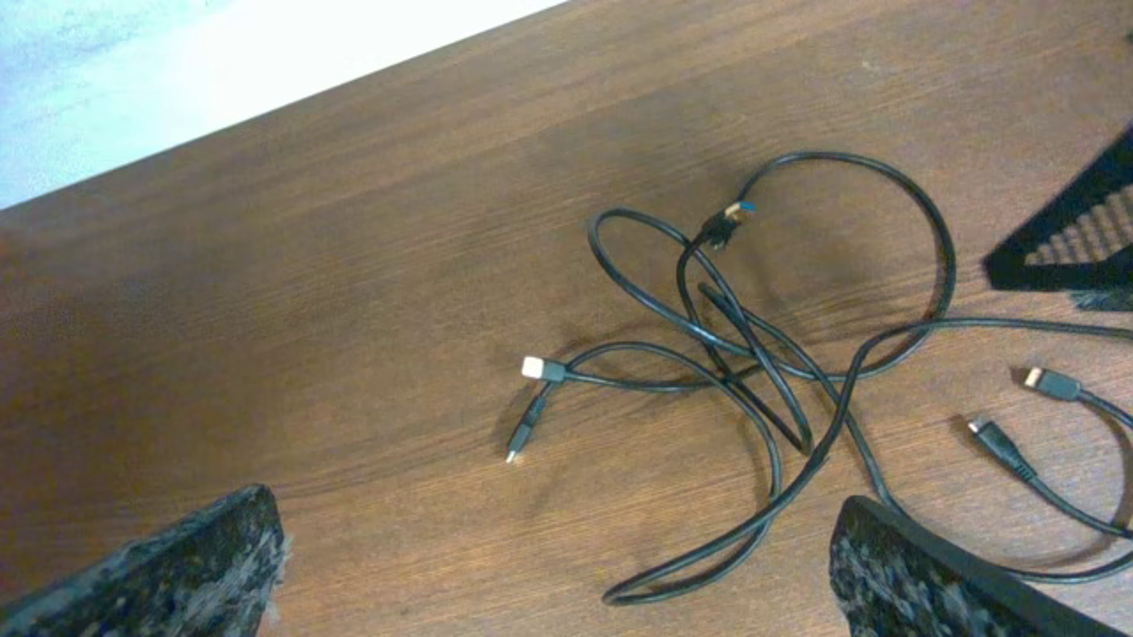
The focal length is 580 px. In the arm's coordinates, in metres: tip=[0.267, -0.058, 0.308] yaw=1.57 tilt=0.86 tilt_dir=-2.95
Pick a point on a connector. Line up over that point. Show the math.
Connector: at (1052, 383)
Spot straight below the gripper: (665, 546)
Offset right in the picture: about 0.252 m
Offset up in the picture: about 0.097 m
Picture right, in the arm's axes = (cos(yaw), sin(yaw)) = (cos(1.57), sin(1.57)) = (0.001, 1.000)
Picture up, in the arm's axes = (-sin(yaw), cos(yaw)) = (-1.000, 0.001)
Move = offset right * picture right + offset up * picture up = 0.252 * (0.001, 1.000) + 0.097 * (-1.000, 0.001) = (-0.097, 0.252) m
New position = tip + move = (0.267, -0.058) + (-0.097, 0.252) = (0.170, 0.194) m
Length of the move = sqrt((-0.097)^2 + 0.252^2) = 0.270 m
Already lined up (within 0.02 m)? 0.270 >= 0.02, so no
